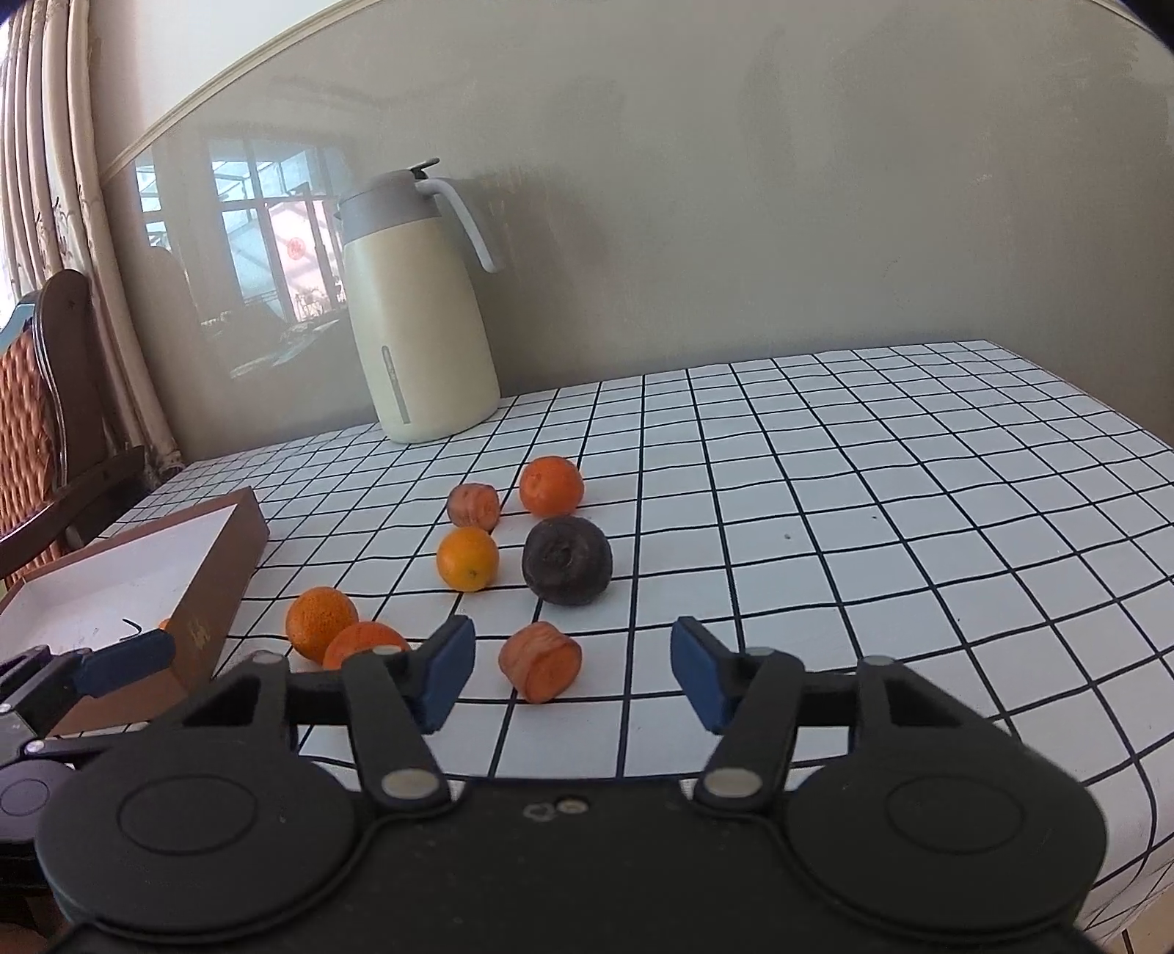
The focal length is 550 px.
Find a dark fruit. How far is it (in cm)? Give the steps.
Position in the image: (569, 551)
Opposite edges: (522, 561), (612, 561)
Apparent span = 612 - 522 = 90 px
Real span ≈ 4.3 cm
Depth = focal length · real span / apparent span = 550 · 4.3 / 90 = 26.3 cm
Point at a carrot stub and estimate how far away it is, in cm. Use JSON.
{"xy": [540, 660], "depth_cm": 19.9}
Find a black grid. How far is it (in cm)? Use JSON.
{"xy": [943, 508], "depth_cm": 25.7}
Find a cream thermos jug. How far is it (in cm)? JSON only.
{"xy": [417, 326], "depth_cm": 48.3}
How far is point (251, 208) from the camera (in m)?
0.568
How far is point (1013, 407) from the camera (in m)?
0.339
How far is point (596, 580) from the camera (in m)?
0.252
